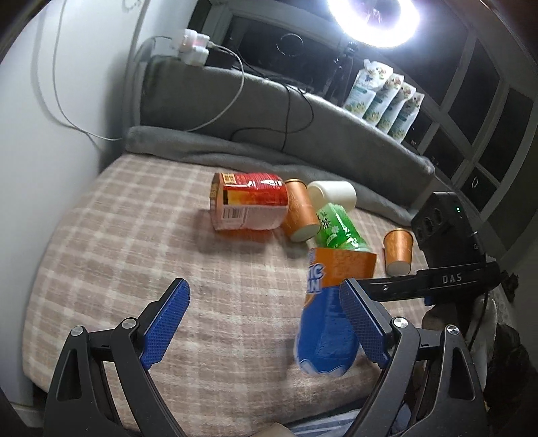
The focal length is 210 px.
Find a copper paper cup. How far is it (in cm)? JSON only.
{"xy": [301, 223], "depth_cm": 29.9}
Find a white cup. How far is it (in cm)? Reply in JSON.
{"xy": [322, 192], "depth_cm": 35.9}
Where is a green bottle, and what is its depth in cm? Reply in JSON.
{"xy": [337, 232], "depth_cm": 31.1}
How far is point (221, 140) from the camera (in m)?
0.397
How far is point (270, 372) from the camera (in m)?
0.176
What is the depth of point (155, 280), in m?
0.205
